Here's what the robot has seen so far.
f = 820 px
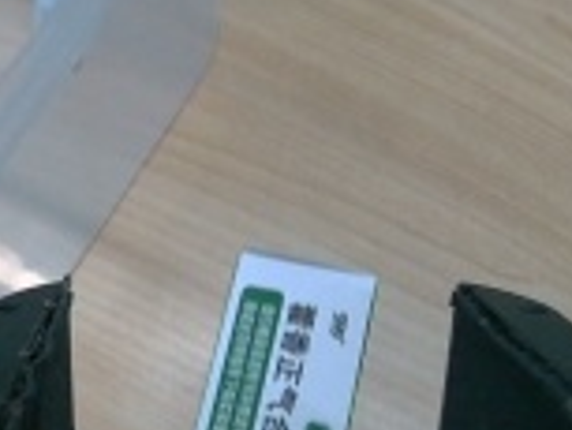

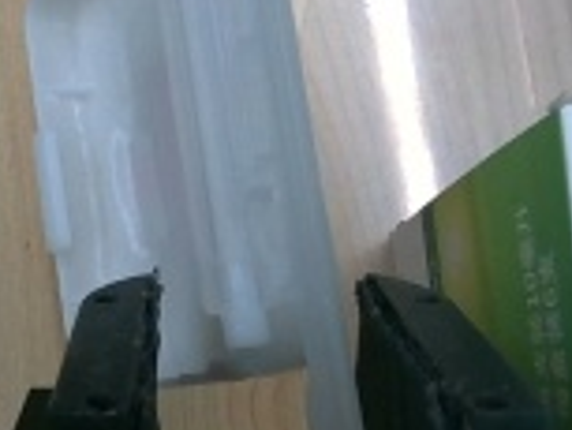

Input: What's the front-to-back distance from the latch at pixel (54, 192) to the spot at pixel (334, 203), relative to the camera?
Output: 54 mm
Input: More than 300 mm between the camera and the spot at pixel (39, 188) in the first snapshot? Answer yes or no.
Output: no
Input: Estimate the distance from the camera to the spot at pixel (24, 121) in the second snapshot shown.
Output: 186 mm
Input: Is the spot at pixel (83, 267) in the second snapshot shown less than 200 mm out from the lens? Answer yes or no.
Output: yes
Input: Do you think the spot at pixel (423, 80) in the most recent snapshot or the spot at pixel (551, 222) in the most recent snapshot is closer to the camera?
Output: the spot at pixel (551, 222) in the most recent snapshot
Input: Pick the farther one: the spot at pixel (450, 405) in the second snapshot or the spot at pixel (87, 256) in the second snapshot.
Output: the spot at pixel (87, 256) in the second snapshot
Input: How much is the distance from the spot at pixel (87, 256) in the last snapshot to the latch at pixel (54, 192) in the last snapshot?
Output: 12 mm
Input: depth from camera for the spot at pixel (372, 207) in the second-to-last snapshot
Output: 272 mm
